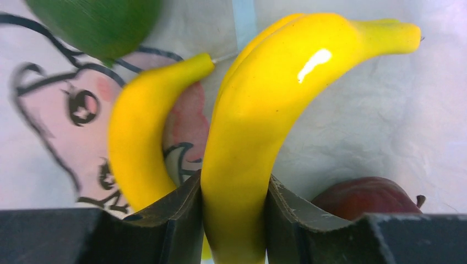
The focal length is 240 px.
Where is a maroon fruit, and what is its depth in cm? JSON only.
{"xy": [370, 194], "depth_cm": 15.9}
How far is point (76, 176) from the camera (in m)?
0.189
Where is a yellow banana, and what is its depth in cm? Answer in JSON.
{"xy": [311, 46], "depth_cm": 8.1}
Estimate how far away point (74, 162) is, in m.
0.184
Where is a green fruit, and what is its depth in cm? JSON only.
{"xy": [104, 27], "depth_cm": 12.5}
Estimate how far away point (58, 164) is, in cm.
18.5
